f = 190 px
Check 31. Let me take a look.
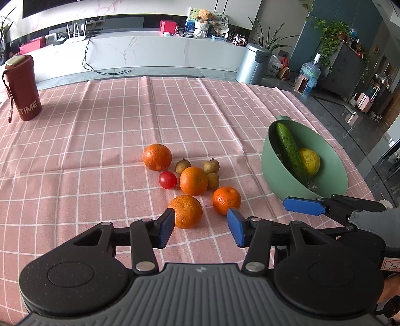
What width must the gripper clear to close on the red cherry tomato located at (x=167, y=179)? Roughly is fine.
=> Approximately 3 cm
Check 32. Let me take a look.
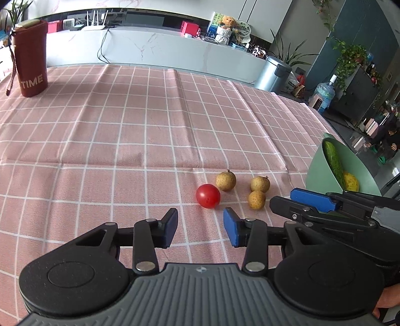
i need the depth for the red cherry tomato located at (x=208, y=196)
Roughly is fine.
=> Approximately 21 cm
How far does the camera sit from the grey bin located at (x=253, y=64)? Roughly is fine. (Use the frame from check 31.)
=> Approximately 143 cm
